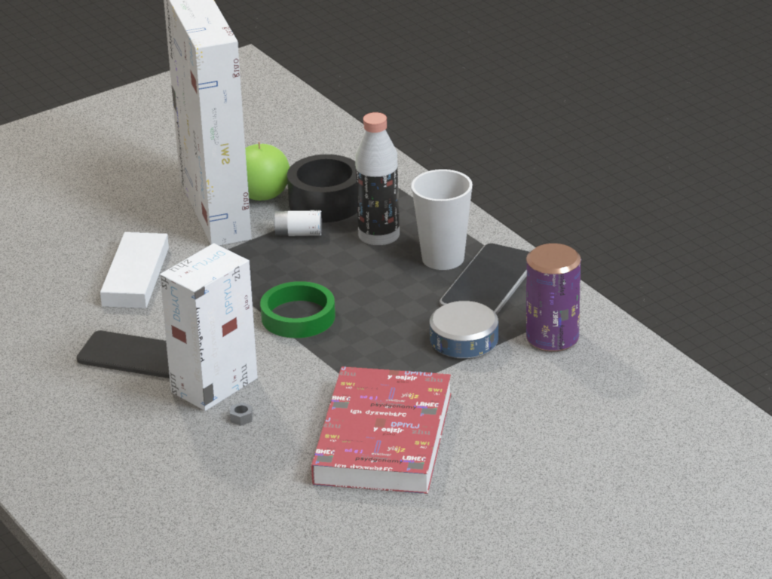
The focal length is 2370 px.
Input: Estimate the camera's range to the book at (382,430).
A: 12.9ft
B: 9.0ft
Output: B
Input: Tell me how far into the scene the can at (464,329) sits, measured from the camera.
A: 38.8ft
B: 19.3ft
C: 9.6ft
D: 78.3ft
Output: C
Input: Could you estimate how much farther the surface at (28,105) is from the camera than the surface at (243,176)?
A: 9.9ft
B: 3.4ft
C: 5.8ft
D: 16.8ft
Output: C
